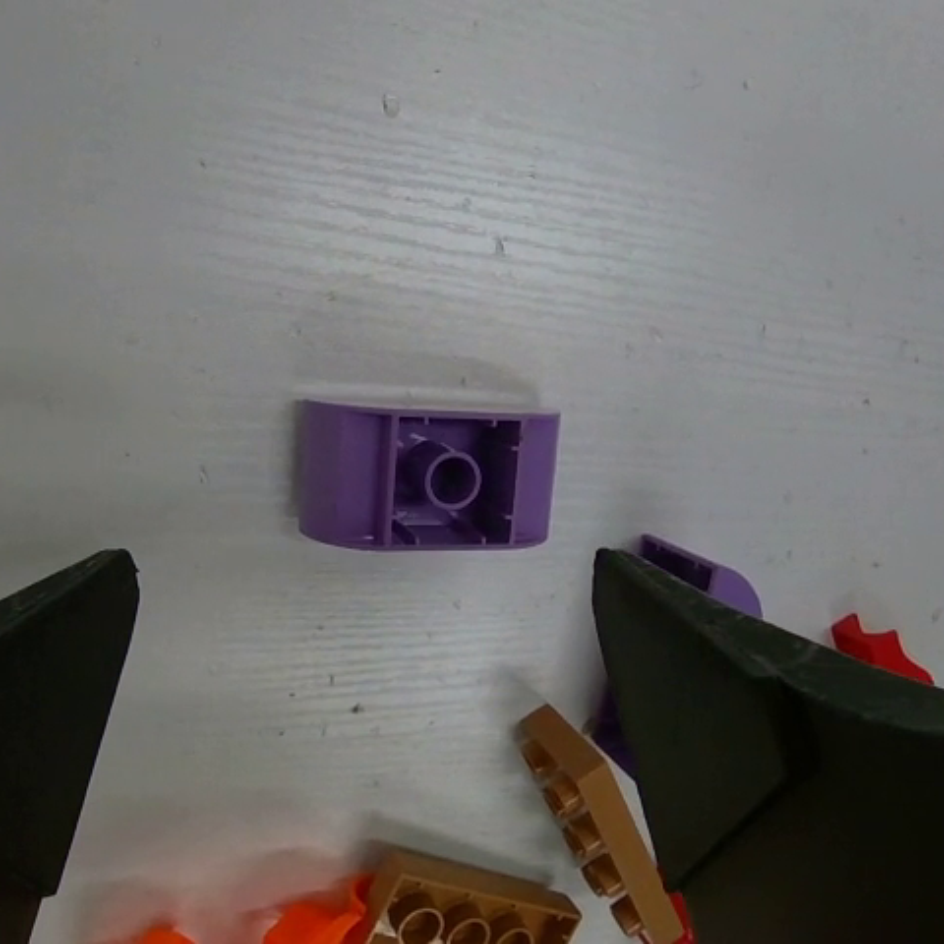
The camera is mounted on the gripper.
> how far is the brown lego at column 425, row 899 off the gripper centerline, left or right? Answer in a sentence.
Lining my fingers up with the brown lego at column 425, row 899 takes a sideways move of 0.6 in to the right.
